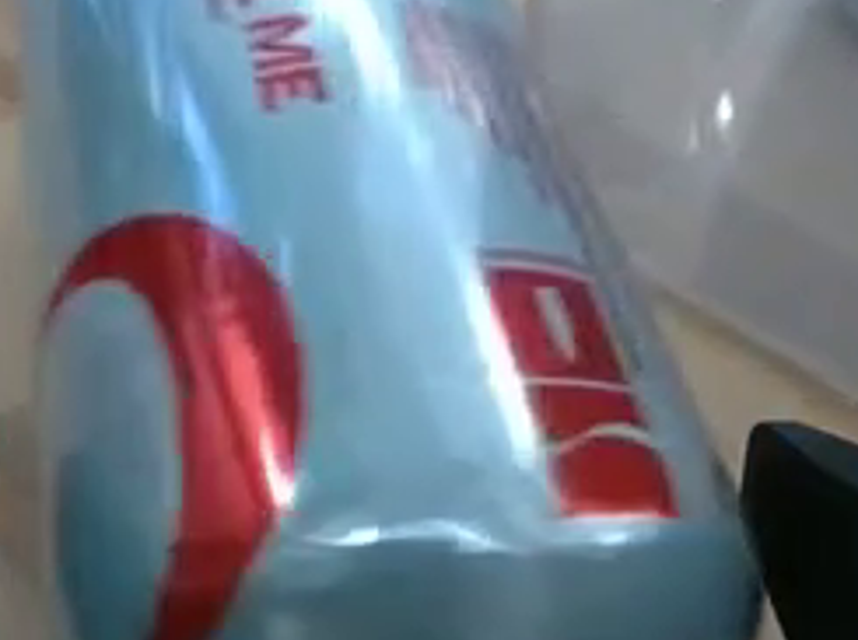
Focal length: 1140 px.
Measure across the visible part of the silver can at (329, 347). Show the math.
Real size ≈ 5.5 cm
Endpoints: (38, 378), (654, 314)
Size in pixels = √((654 - 38)² + (378 - 314)²) = 619 px
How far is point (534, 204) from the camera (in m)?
0.100
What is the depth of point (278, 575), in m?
0.079
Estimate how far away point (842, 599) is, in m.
0.096
